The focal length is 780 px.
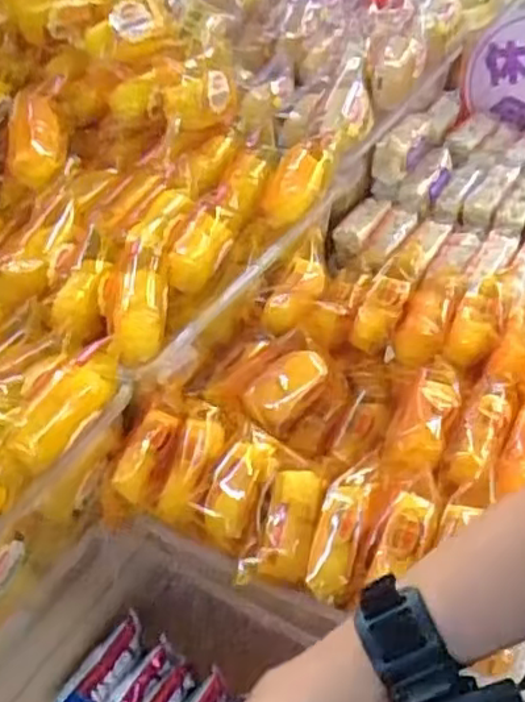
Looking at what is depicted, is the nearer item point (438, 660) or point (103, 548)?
point (438, 660)

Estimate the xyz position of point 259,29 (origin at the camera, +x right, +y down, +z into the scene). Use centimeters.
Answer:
(-0.2, -33.6, 83.0)

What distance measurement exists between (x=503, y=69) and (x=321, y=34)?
0.740 feet

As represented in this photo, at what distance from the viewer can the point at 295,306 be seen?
25.60 inches

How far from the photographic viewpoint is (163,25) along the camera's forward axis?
714mm

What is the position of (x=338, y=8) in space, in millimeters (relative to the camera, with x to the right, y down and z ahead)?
(87, -384, 891)

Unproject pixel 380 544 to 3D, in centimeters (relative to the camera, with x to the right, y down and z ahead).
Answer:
(7.5, 12.3, 48.5)

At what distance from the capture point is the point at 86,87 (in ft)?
2.26

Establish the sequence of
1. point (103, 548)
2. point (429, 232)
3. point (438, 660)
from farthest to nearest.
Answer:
point (429, 232), point (103, 548), point (438, 660)

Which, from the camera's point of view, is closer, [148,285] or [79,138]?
[148,285]

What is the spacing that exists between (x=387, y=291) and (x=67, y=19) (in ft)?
1.16

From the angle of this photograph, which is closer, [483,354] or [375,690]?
[375,690]

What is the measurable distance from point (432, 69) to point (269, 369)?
1.470 ft

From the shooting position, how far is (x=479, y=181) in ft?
2.64

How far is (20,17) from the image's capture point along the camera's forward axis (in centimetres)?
68.5

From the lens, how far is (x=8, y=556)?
51.3 cm

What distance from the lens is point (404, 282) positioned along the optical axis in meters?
0.68

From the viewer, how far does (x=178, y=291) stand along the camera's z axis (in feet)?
2.08

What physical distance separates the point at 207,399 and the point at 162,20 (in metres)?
0.35

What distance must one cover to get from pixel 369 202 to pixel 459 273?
0.15m

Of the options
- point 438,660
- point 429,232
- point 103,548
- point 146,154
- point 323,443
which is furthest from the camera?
point 429,232

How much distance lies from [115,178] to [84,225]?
0.07 m

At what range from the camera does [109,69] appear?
667 millimetres
